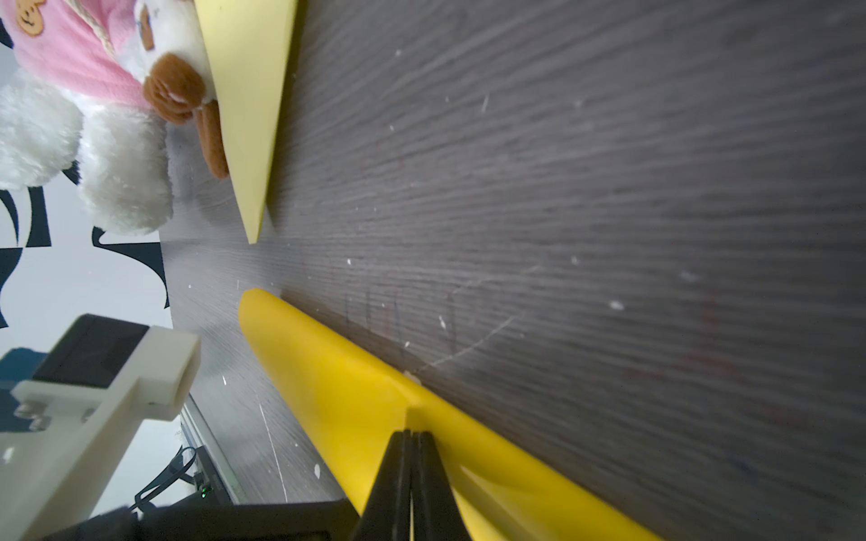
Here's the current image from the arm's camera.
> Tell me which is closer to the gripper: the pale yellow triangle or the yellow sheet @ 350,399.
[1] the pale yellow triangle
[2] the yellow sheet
2
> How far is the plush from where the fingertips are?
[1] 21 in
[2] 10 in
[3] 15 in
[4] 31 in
3
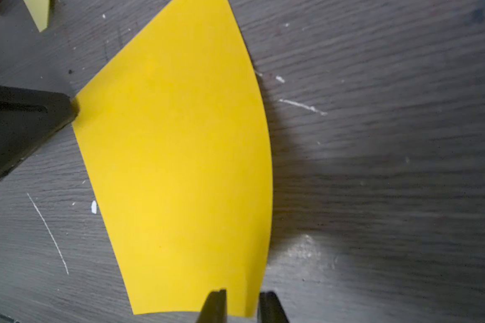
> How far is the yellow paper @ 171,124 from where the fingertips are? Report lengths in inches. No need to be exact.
4 in
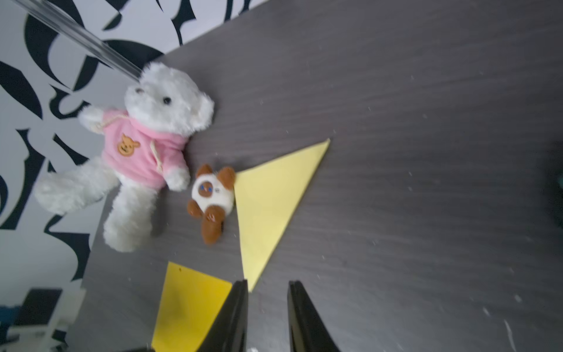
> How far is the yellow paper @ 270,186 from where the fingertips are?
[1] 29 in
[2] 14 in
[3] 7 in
3
